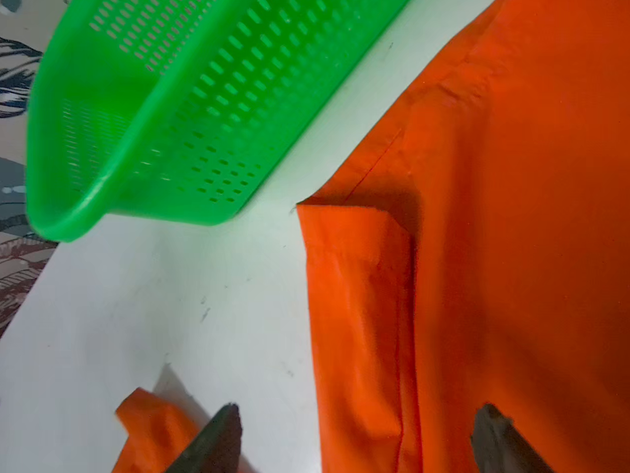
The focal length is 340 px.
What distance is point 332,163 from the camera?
220 millimetres

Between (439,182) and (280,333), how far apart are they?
123 millimetres

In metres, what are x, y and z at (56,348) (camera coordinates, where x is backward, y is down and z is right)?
(-0.378, 0.103, -0.254)

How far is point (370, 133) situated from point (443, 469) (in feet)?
0.526

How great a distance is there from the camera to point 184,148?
0.190m

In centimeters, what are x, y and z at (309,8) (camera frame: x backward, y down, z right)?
(-17.3, -11.0, -0.2)

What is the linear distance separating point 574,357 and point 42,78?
1.357 ft

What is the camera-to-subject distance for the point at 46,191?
8.75 inches

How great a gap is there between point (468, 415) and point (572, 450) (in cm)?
3.5

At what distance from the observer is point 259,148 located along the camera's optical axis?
222 mm

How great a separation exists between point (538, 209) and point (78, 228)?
21.6 centimetres

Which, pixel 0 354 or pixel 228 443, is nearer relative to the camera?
pixel 228 443

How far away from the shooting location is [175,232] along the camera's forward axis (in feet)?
1.012

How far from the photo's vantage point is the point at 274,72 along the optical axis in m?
0.188

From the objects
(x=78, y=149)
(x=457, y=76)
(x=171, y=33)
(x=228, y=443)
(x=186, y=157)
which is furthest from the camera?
(x=171, y=33)

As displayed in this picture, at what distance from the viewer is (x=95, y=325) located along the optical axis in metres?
0.344

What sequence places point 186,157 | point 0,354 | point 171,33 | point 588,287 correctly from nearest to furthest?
1. point 588,287
2. point 186,157
3. point 171,33
4. point 0,354

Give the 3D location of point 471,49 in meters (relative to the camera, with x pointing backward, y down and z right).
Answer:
(-0.171, -0.095, 0.085)

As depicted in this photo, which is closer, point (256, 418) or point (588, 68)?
point (588, 68)

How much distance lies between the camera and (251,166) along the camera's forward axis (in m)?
0.228

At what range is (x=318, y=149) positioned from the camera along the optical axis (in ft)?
0.755

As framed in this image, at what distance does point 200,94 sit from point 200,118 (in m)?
0.013

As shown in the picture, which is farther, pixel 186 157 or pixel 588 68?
pixel 186 157
